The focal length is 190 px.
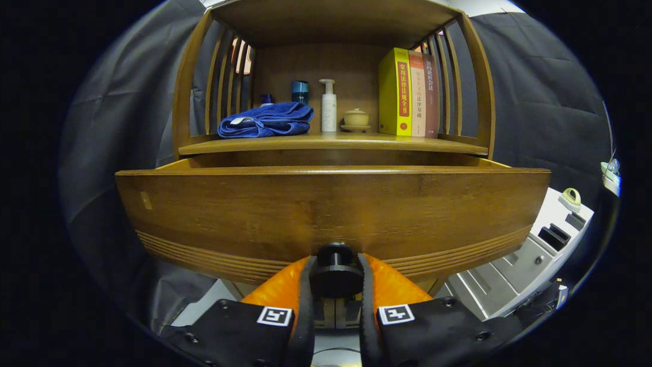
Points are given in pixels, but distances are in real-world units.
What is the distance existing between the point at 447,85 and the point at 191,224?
21.81 inches

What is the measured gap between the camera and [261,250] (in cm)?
14.9

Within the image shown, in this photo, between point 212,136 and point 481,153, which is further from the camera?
point 212,136

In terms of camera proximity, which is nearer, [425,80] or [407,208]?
[407,208]

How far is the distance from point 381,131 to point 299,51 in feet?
1.432

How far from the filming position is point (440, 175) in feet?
0.416

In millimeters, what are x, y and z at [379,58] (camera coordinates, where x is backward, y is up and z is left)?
(-519, 499, -178)

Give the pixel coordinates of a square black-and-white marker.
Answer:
[274, 316]

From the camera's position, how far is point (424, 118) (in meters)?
0.408

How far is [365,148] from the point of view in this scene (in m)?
0.262

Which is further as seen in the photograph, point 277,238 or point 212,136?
point 212,136

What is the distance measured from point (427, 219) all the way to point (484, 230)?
0.281 feet

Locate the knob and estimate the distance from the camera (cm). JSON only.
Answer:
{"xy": [336, 271], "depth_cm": 10.9}

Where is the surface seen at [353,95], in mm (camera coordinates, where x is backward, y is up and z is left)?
(-570, 330, -85)

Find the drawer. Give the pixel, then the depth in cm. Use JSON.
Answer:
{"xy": [333, 209], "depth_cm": 13.6}

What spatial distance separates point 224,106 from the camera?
16.14 inches

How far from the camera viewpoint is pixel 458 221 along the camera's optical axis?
0.460ft

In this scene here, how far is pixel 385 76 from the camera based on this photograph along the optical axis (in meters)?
0.467

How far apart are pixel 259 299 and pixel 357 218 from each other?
92mm

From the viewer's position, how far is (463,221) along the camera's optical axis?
141 mm
